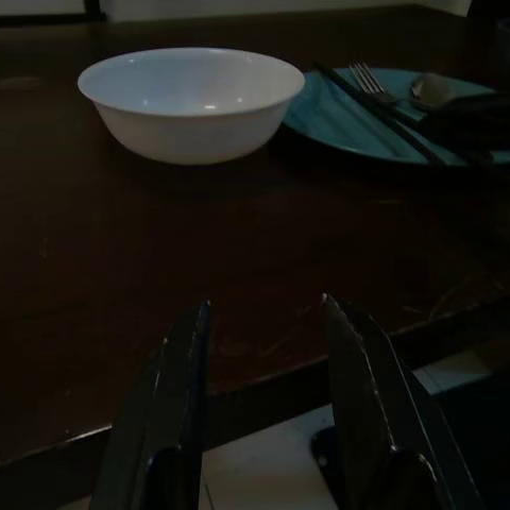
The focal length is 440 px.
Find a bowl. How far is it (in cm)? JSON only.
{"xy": [180, 105], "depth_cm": 34.2}
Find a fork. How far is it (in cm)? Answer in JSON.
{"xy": [369, 84], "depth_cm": 39.5}
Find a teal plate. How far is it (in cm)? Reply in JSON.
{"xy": [324, 114], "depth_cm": 35.7}
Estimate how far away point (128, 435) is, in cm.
6.9
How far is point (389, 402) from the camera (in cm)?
7.3
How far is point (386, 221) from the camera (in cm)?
24.5
